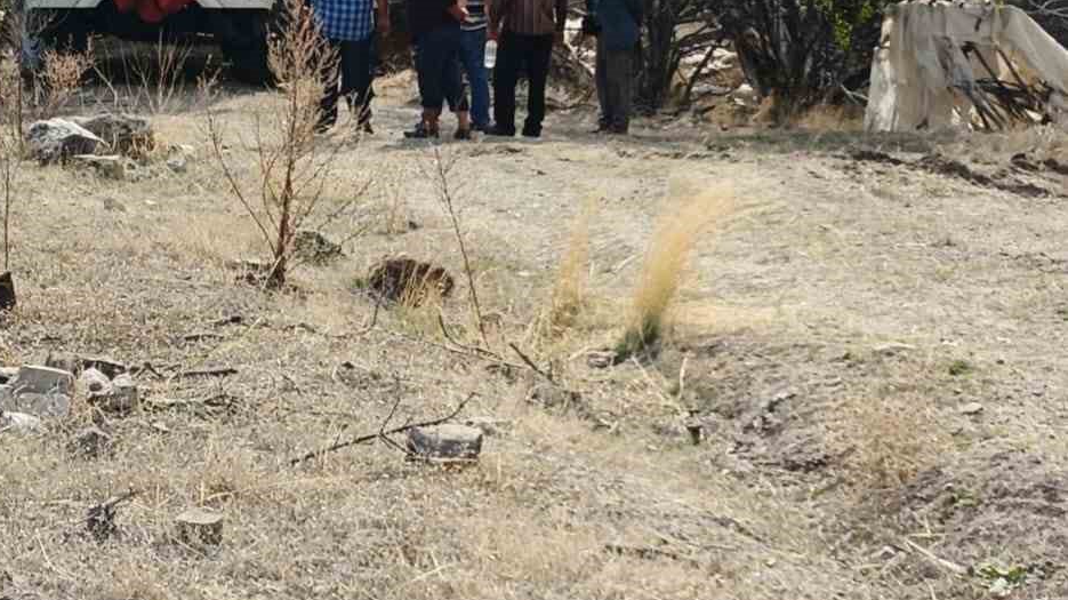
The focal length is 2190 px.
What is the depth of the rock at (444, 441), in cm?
681.2
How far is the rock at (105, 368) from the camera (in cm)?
782.4
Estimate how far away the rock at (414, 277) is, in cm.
951.6
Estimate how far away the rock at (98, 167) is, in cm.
1282.0
